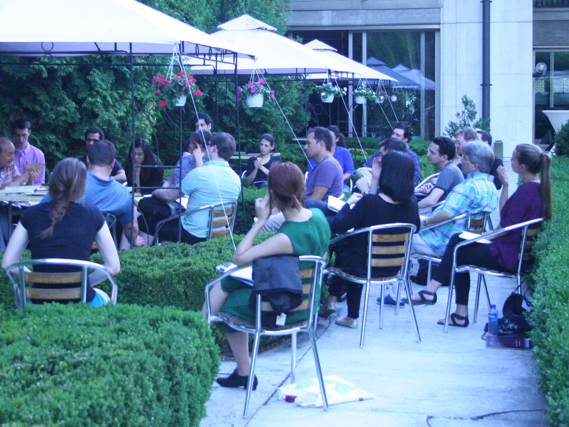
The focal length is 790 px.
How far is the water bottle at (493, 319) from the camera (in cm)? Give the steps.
Edges: (492, 304), (492, 334)
True span: about 22.1 cm
Apparent span = 334 - 304 = 30 px
Depth = focal length * true span / apparent span = 790 * 22.1 / 30 = 582.0 cm
